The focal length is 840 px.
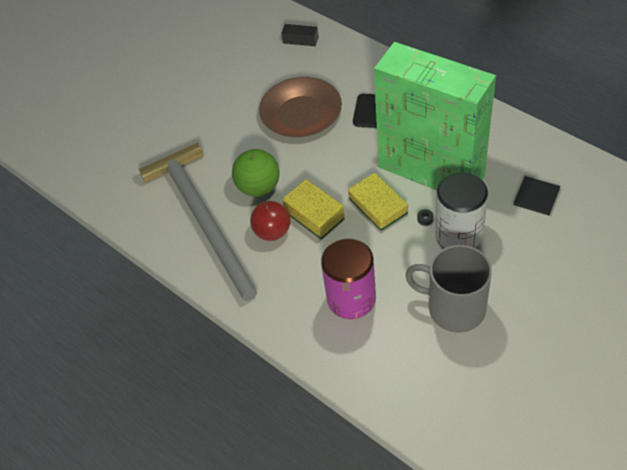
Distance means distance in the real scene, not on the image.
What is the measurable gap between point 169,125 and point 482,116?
58.3 cm

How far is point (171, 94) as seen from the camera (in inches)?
61.01

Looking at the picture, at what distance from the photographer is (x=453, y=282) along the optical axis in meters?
1.247

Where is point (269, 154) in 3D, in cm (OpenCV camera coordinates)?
(-7.2, -13.0, 135.9)

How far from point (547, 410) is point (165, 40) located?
1003 millimetres

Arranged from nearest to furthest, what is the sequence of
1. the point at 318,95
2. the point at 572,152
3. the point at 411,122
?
the point at 411,122, the point at 572,152, the point at 318,95

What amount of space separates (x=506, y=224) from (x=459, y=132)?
182 millimetres

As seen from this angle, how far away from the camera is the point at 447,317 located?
117.9cm

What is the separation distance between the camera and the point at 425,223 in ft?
4.323

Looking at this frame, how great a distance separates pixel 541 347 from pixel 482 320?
0.090m

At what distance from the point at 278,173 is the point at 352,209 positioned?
0.438 feet

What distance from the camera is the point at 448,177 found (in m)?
1.234

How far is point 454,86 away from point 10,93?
87.7 cm

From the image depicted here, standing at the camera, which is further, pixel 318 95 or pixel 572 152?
pixel 318 95

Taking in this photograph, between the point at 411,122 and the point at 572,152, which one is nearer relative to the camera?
the point at 411,122

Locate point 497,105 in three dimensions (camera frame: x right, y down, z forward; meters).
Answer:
(0.319, -0.225, 1.456)

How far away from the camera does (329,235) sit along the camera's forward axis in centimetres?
132.9

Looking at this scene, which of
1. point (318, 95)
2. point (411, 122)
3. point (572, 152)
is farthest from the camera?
point (318, 95)

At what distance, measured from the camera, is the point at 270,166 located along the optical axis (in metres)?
1.344

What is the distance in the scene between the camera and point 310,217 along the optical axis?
1.307 m

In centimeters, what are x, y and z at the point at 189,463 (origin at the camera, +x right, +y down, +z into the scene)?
(-27.7, 51.2, 187.5)

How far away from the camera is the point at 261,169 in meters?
1.335
